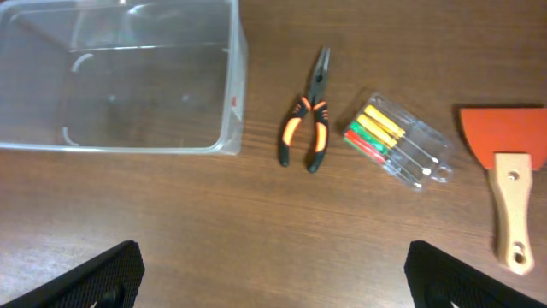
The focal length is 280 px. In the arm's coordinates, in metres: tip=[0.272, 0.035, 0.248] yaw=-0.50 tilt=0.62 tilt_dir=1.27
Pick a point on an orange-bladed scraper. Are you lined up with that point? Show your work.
Orange-bladed scraper: at (506, 131)
Going straight down, the gripper lands at: (300, 217)
Gap right in the picture ≈ 0.237 m
Gap up in the picture ≈ 0.101 m
Picture right, in the arm's axes = (cos(yaw), sin(yaw)) = (cos(-0.50), sin(-0.50)) = (0.878, -0.479)
Picture up, in the arm's axes = (-sin(yaw), cos(yaw)) = (0.479, 0.878)
Move = gap right × picture right + gap up × picture up = 0.237 × (0.878, -0.479) + 0.101 × (0.479, 0.878) = (0.256, -0.025) m
Target = tip + move = (0.272, 0.035) + (0.256, -0.025) = (0.528, 0.010) m
Distance to move = √(0.256² + (-0.025)²) = 0.257 m
Lined up (within 0.02 m)? 0.257 ≥ 0.02, so no
